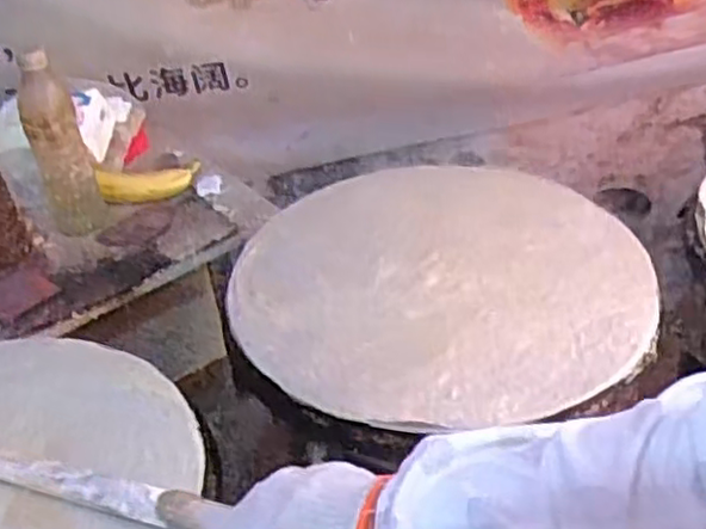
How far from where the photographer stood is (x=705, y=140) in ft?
4.896

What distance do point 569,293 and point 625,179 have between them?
33.92 inches

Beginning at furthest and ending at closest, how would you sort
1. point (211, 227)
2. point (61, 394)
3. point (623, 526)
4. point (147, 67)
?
point (147, 67), point (211, 227), point (61, 394), point (623, 526)

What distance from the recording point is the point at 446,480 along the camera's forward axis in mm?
435

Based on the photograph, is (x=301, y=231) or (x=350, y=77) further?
(x=350, y=77)

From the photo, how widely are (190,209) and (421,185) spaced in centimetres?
32.4

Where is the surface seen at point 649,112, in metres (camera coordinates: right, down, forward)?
(0.521, -0.267, 1.437)

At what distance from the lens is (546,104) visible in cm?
136.7

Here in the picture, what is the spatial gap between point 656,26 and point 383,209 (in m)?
0.748

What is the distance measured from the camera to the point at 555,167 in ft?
4.839

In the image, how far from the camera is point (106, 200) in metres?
1.069

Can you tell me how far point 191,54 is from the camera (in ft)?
4.065

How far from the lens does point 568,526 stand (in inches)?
15.18

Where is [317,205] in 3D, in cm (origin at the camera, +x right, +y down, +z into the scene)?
(-3.8, -6.3, 86.9)

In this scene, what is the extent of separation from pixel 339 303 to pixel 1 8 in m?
0.780

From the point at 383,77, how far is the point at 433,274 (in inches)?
24.25

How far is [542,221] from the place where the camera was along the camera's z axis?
834 millimetres

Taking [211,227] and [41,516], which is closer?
[41,516]

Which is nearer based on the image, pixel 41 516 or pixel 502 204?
pixel 41 516

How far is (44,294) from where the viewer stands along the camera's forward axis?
36.92 inches

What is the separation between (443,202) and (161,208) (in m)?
0.396

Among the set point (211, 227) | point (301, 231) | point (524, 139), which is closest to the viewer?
point (301, 231)

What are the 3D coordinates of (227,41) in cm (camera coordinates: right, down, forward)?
(-19.0, -33.7, 122.4)
